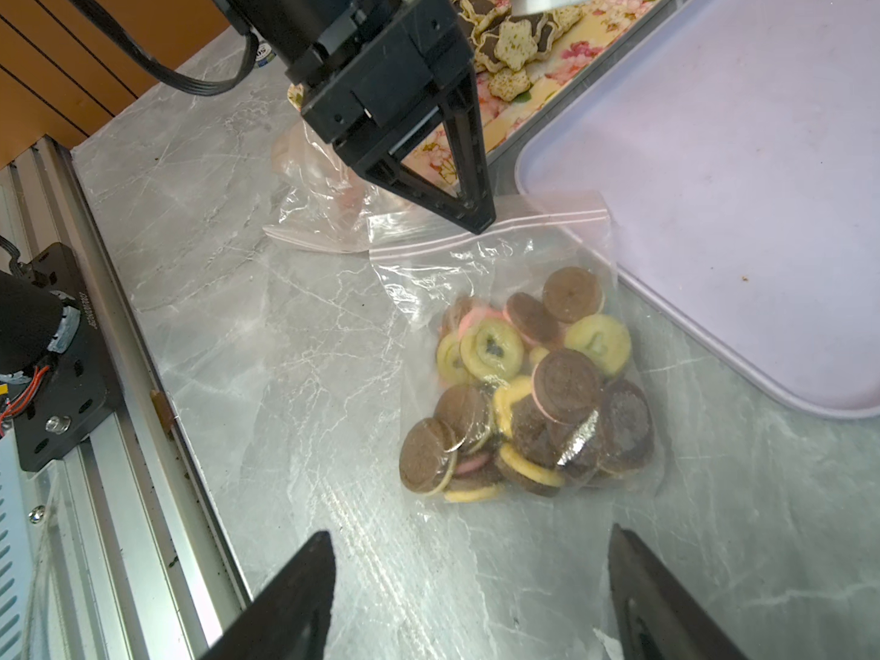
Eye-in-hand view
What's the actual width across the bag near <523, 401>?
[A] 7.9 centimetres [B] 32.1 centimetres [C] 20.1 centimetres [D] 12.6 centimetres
D
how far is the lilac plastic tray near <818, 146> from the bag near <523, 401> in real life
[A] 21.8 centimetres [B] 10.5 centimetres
A
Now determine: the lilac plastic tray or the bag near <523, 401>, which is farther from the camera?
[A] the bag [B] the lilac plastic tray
B
